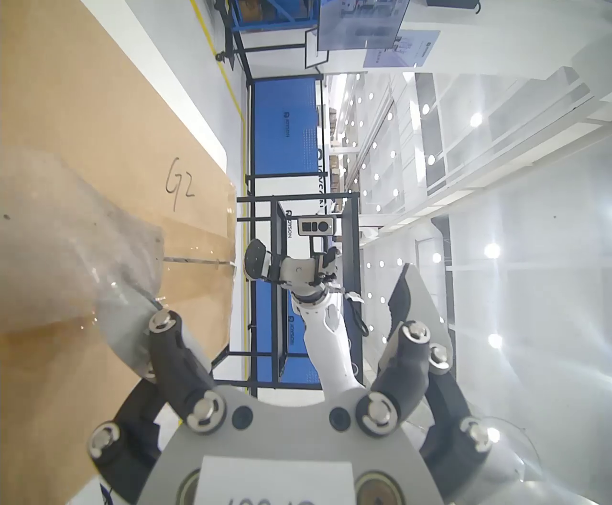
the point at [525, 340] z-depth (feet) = 11
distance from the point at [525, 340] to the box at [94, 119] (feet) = 17
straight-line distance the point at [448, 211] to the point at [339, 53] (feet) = 12
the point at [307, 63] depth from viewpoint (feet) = 9
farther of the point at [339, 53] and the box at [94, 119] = point at [339, 53]
